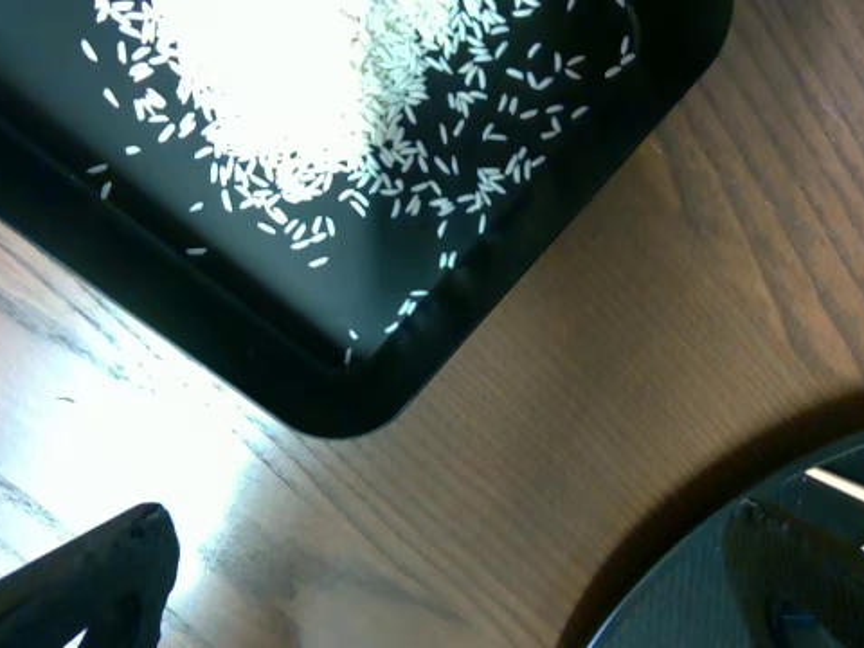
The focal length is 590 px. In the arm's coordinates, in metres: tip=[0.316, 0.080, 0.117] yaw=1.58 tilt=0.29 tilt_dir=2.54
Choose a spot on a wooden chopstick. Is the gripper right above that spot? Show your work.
Wooden chopstick: pixel (863, 494)
Where the gripper would land: (396, 355)
Gap right in the image: about 0.208 m
Gap up in the image: about -0.075 m
Image right, in the arm's axes = (cos(yaw), sin(yaw)) = (cos(1.58), sin(1.58)) = (-0.009, 1.000)
Image up, in the arm's axes = (-sin(yaw), cos(yaw)) = (-1.000, -0.009)
Move = gap right * image right + gap up * image up = 0.208 * (-0.009, 1.000) + (-0.075) * (-1.000, -0.009) = (0.073, 0.209) m
New position = tip + move = (0.316, 0.080) + (0.073, 0.209) = (0.389, 0.289) m
Distance to move = sqrt(0.073^2 + 0.209^2) = 0.221 m
Lined up (within 0.02 m)? 0.221 >= 0.02, so no
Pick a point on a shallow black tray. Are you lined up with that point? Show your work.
Shallow black tray: pixel (258, 317)
Where the gripper would land: (396, 355)
Gap right in the image: about -0.047 m
Gap up in the image: about 0.011 m
Image right, in the arm's axes = (cos(yaw), sin(yaw)) = (cos(1.58), sin(1.58)) = (-0.009, 1.000)
Image up, in the arm's axes = (-sin(yaw), cos(yaw)) = (-1.000, -0.009)
Move = gap right * image right + gap up * image up = -0.047 * (-0.009, 1.000) + 0.011 * (-1.000, -0.009) = (-0.011, -0.047) m
New position = tip + move = (0.316, 0.080) + (-0.011, -0.047) = (0.305, 0.033) m
Distance to move = sqrt((-0.011)^2 + (-0.047)^2) = 0.048 m
Lined up (within 0.02 m)? 0.048 >= 0.02, so no
